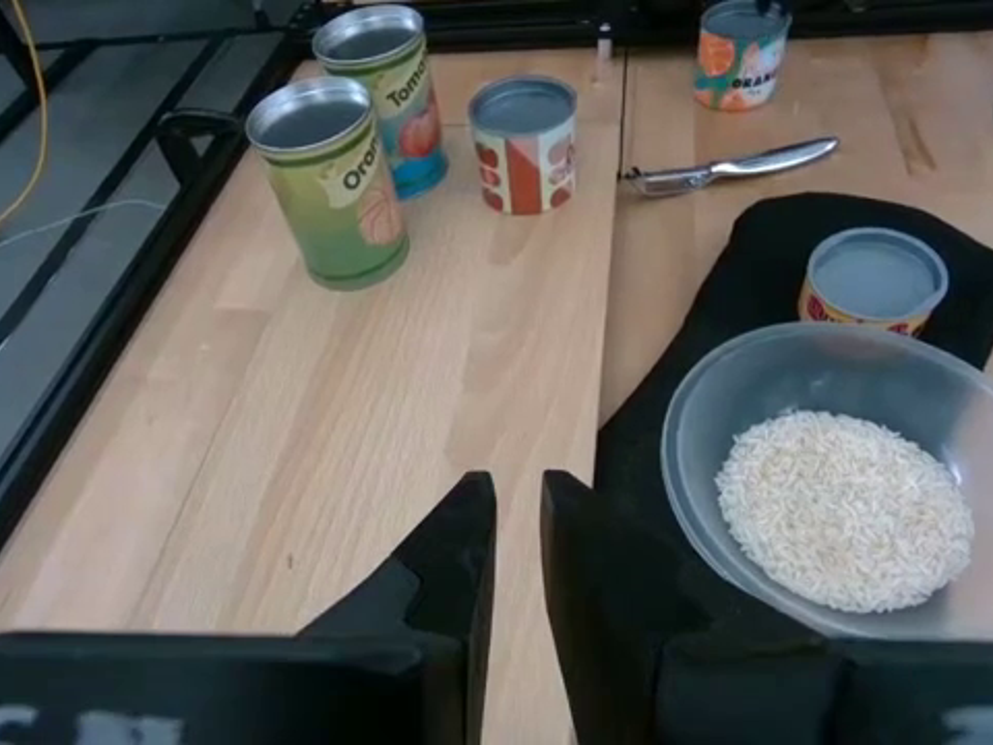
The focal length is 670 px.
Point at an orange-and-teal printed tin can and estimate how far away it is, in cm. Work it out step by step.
Location: (741, 40)
Edges: (697, 50), (780, 60)
Apparent size = sqrt((780 - 697)^2 + (60 - 50)^2) = 84 px
Actual size ≈ 6.3 cm
Distance = focal length * actual size / apparent size = 670 * 6.3 / 84 = 50.2 cm
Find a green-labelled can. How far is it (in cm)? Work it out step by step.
Location: (313, 135)
Edges: (294, 83), (380, 277)
Apparent size = sqrt((380 - 294)^2 + (277 - 83)^2) = 212 px
Actual size ≈ 11.7 cm
Distance = focal length * actual size / apparent size = 670 * 11.7 / 212 = 37.0 cm
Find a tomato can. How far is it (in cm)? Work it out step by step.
Location: (520, 110)
Edges: (523, 75), (523, 214)
Apparent size = 214 - 75 = 139 px
Actual size ≈ 8.3 cm
Distance = focal length * actual size / apparent size = 670 * 8.3 / 139 = 40.0 cm
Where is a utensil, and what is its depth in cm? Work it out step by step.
Location: (673, 183)
Edges: (633, 185), (829, 153)
Apparent size = sqrt((829 - 633)^2 + (185 - 153)^2) = 199 px
Actual size ≈ 14.6 cm
Distance = focal length * actual size / apparent size = 670 * 14.6 / 199 = 49.2 cm
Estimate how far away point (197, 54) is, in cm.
288.0
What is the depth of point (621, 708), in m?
0.07
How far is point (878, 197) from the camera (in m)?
0.45
